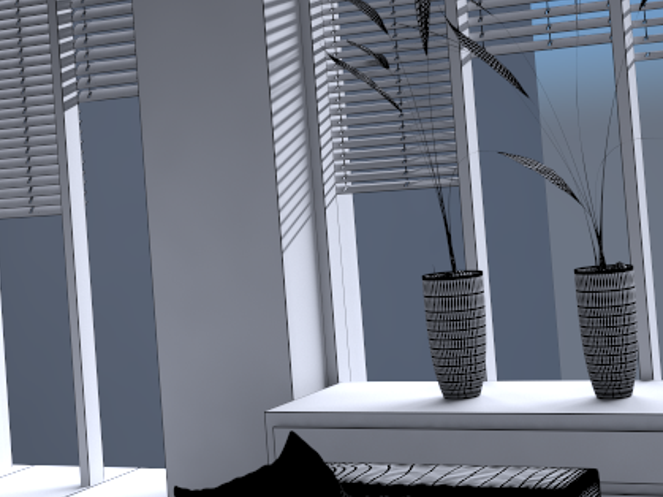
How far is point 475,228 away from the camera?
5218mm

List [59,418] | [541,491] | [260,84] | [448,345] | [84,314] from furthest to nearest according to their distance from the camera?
[59,418] > [84,314] > [260,84] > [448,345] > [541,491]

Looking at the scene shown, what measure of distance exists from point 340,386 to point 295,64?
1.26m

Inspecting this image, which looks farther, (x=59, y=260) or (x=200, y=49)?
(x=59, y=260)

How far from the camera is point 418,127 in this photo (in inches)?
213

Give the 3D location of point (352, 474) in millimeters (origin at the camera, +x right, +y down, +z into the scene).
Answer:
(53, 541, 3459)

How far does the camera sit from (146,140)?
557 cm

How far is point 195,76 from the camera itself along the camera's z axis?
5.43 metres

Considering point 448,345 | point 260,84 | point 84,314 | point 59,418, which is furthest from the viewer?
point 59,418

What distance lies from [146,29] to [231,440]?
5.37ft

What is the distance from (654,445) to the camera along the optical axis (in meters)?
4.33

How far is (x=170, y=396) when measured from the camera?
5.62 meters

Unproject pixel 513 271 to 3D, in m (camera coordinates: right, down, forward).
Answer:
(2.26, 0.28, 17.30)

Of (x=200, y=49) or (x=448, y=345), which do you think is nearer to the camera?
(x=448, y=345)

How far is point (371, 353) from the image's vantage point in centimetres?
1505

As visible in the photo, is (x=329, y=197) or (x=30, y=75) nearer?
(x=329, y=197)

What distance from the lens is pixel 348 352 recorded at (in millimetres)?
5739

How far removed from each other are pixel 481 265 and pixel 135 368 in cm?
762

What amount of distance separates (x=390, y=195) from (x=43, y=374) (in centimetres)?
498

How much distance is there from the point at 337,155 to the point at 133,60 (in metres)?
1.11

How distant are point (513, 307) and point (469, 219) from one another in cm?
1221

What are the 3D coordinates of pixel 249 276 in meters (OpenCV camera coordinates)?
(-0.31, 0.10, 5.39)

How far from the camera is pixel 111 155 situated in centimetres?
1228
